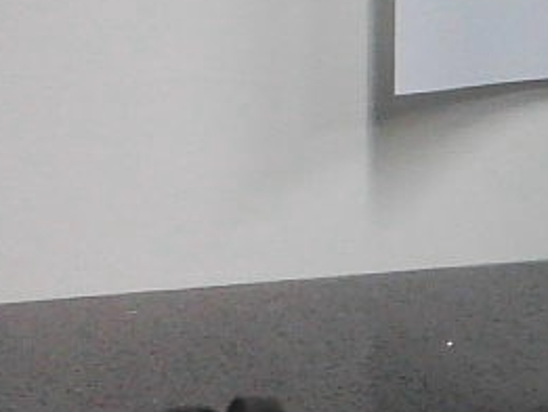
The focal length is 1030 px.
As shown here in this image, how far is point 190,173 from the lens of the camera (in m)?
0.607

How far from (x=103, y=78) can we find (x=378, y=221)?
0.612 feet

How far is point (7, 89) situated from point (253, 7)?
0.479 feet

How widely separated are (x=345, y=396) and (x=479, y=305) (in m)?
0.141

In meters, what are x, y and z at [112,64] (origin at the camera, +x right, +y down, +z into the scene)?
(-0.091, -0.080, 0.585)

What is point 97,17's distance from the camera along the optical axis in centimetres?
57.7

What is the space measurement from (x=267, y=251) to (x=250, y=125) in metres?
0.078

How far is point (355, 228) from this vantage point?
635 millimetres

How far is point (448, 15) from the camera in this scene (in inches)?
22.59

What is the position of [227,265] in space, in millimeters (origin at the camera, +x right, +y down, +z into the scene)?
(-27, 36, 626)

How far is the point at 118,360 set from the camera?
0.516 m

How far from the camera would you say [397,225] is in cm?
63.9

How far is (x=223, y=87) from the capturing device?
59.9cm

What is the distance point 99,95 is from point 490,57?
8.71 inches

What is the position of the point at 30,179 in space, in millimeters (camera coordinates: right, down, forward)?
(-139, -15, 591)

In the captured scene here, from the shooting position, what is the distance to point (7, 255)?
60.0 cm

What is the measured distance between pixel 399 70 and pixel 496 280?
0.149 meters

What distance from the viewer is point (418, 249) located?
2.119 feet
